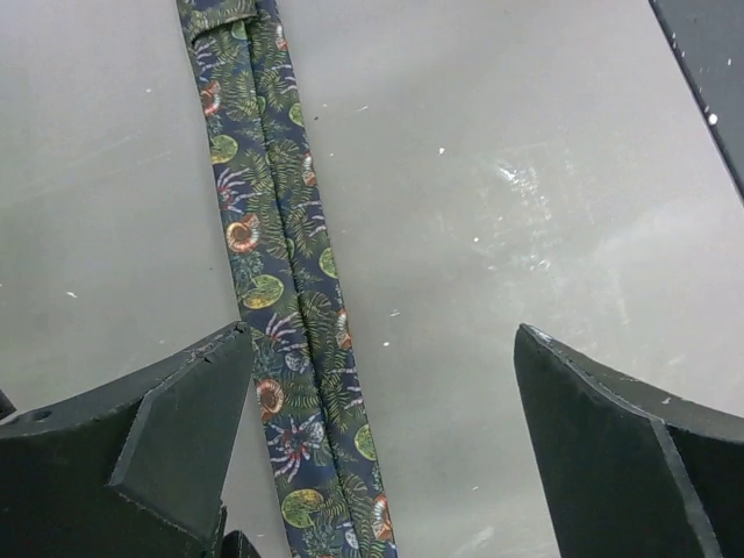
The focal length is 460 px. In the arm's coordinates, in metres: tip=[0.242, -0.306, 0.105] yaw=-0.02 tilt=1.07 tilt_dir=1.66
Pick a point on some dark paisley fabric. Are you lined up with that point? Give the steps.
Dark paisley fabric: pixel (287, 291)
Spot straight below the gripper: (420, 349)
Offset right in the image ≈ -0.070 m
Offset up in the image ≈ 0.032 m
Image right, in the arm's axes = (cos(yaw), sin(yaw)) = (cos(-0.02), sin(-0.02)) = (1.000, -0.020)
Image up, in the arm's axes = (-sin(yaw), cos(yaw)) = (0.020, 1.000)
Move = offset right × image right + offset up × image up = -0.070 × (1.000, -0.020) + 0.032 × (0.020, 1.000) = (-0.069, 0.033) m
New position = tip + move = (0.242, -0.306) + (-0.069, 0.033) = (0.173, -0.273) m
Length of the move = √((-0.069)² + 0.033²) = 0.076 m
Lined up (within 0.02 m)? 0.076 ≥ 0.02, so no
